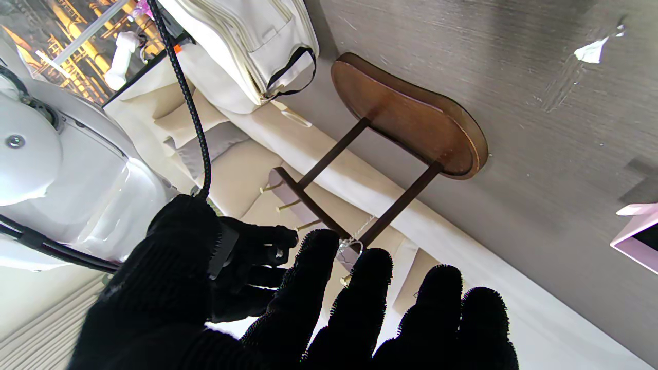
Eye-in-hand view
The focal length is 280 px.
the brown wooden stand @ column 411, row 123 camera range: 33cm
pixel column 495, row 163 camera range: 28cm
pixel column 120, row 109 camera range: 70cm
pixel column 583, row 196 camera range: 23cm
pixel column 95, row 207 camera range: 18cm
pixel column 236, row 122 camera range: 73cm
